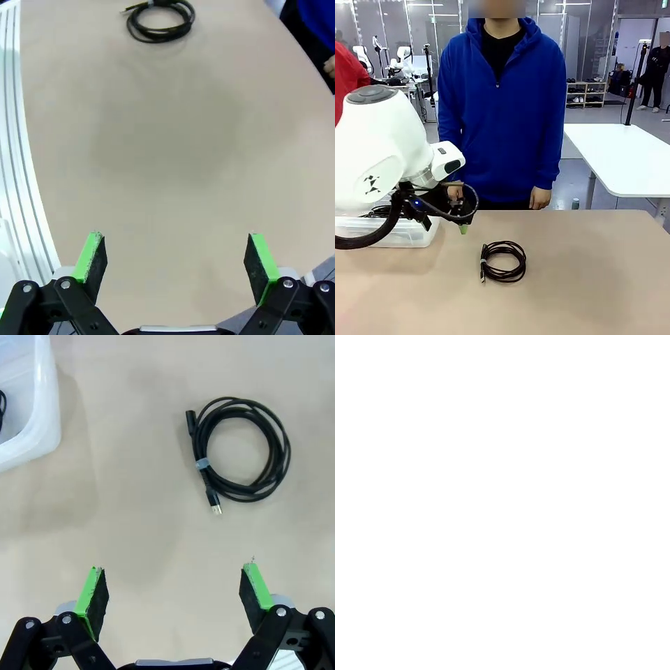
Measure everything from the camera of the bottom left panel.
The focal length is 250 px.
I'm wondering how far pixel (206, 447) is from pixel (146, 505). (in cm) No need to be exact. 11
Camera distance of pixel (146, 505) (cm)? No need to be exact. 33
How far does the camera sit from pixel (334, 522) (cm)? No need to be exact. 34
